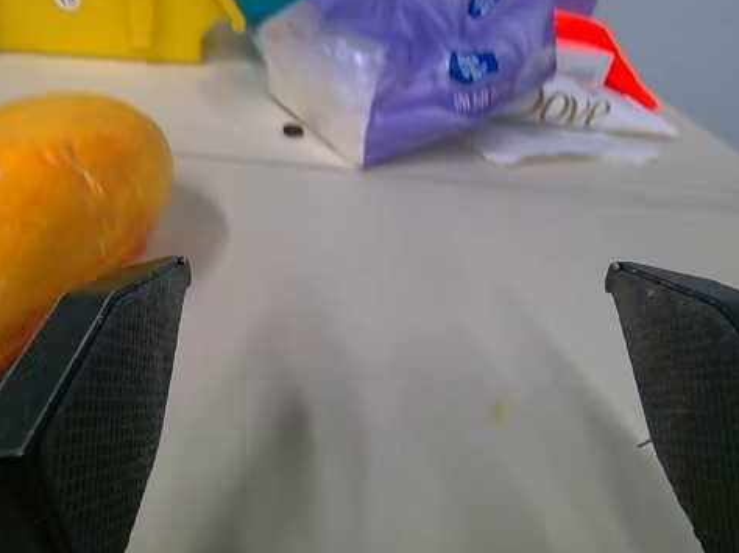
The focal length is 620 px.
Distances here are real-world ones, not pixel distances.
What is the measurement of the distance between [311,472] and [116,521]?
74mm

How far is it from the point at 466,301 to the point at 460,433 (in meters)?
0.060

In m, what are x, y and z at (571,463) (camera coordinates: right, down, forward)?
(0.050, 0.047, 0.158)

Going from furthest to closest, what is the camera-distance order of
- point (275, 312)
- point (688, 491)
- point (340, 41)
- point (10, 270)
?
point (340, 41), point (275, 312), point (10, 270), point (688, 491)

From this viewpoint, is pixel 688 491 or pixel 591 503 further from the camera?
pixel 591 503

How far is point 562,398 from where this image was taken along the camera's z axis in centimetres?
17.8

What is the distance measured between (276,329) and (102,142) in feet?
0.236

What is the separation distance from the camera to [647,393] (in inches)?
3.64

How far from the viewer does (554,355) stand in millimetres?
194

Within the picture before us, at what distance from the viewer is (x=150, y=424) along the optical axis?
0.082m

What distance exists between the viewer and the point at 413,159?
0.306 metres

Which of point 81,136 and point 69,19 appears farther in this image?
point 69,19

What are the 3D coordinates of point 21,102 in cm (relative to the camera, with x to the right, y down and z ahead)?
(-9.9, -5.0, 16.7)

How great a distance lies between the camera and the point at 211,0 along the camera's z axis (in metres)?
0.346

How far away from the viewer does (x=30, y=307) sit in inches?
5.33

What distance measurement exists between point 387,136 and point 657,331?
21.4 cm

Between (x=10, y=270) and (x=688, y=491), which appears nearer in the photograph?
(x=688, y=491)

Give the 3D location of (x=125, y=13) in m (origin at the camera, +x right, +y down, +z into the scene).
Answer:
(-0.137, -0.148, 0.331)

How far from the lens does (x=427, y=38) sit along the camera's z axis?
0.942ft

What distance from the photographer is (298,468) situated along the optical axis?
0.465 feet

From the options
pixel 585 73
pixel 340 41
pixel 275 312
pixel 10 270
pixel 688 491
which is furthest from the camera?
pixel 585 73

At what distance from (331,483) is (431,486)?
23mm

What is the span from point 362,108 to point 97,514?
9.11 inches
